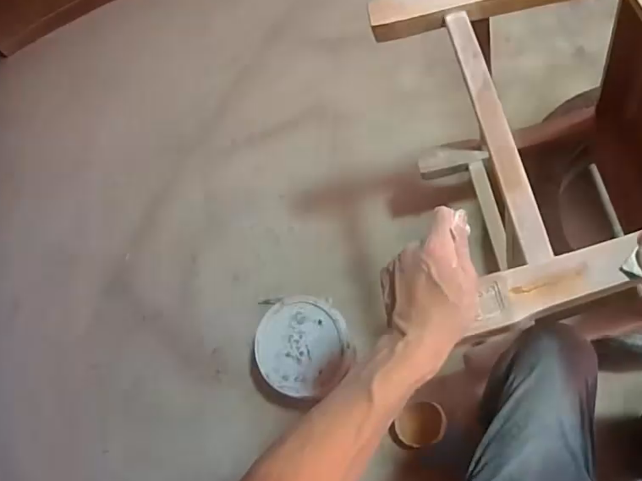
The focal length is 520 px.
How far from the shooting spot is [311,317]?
97.8 cm

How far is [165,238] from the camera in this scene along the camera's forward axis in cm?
139.9

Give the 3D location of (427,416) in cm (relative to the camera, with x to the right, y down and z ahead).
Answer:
(19.0, 34.4, 95.8)

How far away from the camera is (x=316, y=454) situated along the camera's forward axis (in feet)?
1.11

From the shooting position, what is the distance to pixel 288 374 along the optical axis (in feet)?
3.21

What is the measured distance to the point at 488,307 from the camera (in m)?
0.43

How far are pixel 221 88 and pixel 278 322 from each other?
32.26 inches

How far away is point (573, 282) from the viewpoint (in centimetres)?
41.3

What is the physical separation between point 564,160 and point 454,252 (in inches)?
23.50

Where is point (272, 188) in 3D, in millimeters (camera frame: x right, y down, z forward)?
(-123, -124, 1283)

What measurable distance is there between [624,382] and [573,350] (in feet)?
1.40

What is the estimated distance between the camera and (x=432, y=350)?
399 millimetres

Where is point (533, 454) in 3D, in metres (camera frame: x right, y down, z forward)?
(0.212, 0.235, 0.491)

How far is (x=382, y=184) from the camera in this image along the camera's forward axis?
46.28 inches

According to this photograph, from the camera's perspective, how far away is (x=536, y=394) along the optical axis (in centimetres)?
51.5
